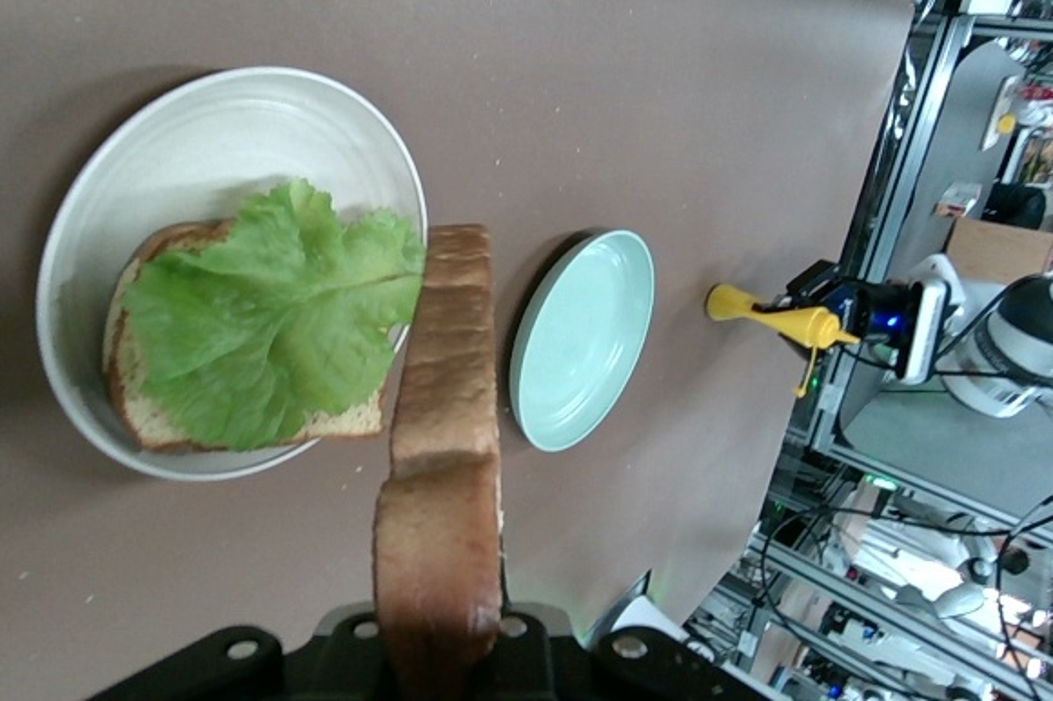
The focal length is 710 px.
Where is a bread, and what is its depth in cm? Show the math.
Pixel: (440, 503)
Endpoints: (389, 478), (498, 478)
Size in the image = 498 − 389 = 109 px
Physical size ≈ 1.7 cm
Distance = focal length × physical size / size in the image = 710 × 1.7 / 109 = 11.1 cm
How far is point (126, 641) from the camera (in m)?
0.37
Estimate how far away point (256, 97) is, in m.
0.31
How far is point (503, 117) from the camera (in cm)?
46.5
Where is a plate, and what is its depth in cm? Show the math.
Pixel: (580, 336)
Endpoints: (539, 448), (620, 230)
Size in the image = √((620 − 539)² + (448 − 230)²) = 233 px
Physical size ≈ 19.8 cm
Distance = focal length × physical size / size in the image = 710 × 19.8 / 233 = 60.3 cm
